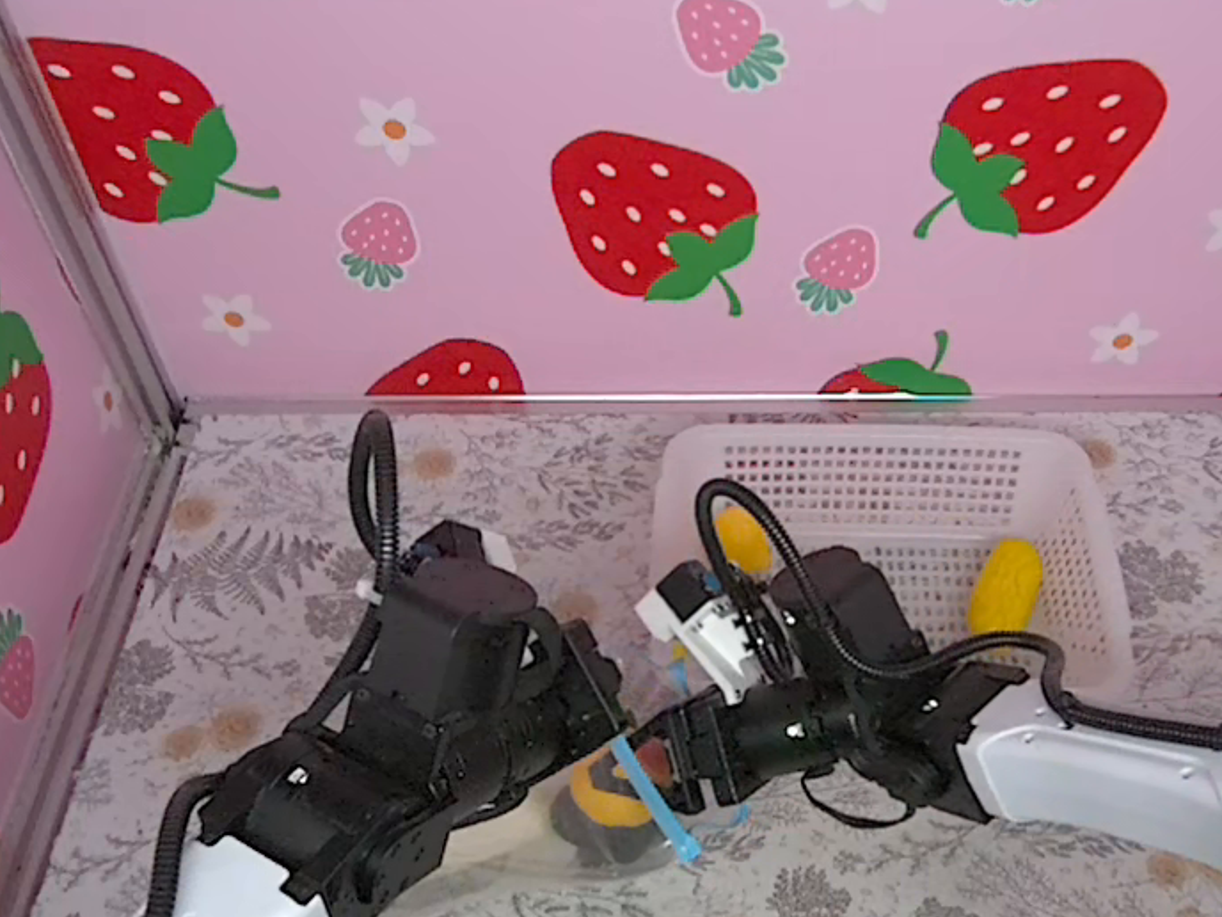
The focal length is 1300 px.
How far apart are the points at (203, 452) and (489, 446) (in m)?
0.267
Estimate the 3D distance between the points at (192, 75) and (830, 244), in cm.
53.8
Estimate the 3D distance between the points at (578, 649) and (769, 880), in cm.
34.3
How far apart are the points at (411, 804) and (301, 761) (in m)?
0.050
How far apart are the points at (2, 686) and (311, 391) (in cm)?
40.3
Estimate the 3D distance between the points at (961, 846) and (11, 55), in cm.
92.2
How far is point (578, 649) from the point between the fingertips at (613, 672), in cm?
11.2
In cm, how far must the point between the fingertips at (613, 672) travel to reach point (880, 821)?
18.7
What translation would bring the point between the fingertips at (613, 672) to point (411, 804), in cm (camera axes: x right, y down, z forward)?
-6.8, 3.0, -23.6
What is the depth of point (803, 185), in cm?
110.2
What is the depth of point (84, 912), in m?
0.922
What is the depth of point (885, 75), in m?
1.022
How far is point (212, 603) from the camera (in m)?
1.101
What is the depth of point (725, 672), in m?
0.804
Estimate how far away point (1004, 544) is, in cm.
110.7
